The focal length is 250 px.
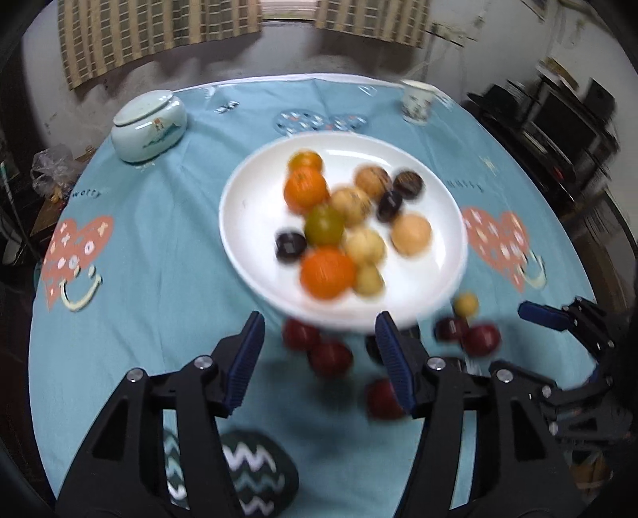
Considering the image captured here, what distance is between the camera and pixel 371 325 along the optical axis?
6.68 inches

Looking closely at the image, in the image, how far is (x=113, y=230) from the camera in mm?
219

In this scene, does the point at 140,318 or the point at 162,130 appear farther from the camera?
the point at 162,130

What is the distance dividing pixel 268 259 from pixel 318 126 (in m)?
0.261

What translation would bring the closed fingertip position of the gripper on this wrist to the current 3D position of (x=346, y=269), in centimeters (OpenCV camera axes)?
(2.1, -2.2, 5.8)

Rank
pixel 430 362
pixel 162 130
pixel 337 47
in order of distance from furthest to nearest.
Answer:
pixel 337 47
pixel 162 130
pixel 430 362

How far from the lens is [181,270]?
20.9cm

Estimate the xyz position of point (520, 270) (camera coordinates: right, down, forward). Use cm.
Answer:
(27.7, 2.4, 25.2)

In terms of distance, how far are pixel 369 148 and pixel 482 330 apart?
256 mm

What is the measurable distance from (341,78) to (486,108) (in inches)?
35.10

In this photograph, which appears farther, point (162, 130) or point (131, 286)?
point (162, 130)

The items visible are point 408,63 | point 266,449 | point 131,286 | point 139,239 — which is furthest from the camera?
point 408,63

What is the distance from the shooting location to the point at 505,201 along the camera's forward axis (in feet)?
1.035

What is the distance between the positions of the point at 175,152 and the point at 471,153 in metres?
0.515

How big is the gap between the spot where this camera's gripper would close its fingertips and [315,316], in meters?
0.042

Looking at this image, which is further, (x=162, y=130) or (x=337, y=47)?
(x=337, y=47)

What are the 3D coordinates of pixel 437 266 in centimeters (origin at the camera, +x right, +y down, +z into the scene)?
(12.0, 1.3, 22.7)

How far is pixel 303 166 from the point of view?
254mm

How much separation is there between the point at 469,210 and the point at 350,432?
1.003 feet

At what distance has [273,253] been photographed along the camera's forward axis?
0.742 feet

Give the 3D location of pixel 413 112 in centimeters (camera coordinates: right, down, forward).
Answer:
(18.5, -27.5, 39.6)

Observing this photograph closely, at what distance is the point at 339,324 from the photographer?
168 millimetres

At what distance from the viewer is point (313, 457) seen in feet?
0.453

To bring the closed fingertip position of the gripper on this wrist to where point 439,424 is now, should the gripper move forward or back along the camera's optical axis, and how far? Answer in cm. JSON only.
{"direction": "back", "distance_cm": 8.3}

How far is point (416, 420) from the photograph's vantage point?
0.520 feet

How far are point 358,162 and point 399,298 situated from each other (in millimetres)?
183

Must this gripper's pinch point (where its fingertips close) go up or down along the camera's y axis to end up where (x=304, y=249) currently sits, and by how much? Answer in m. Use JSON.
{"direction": "up", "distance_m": 0.038}
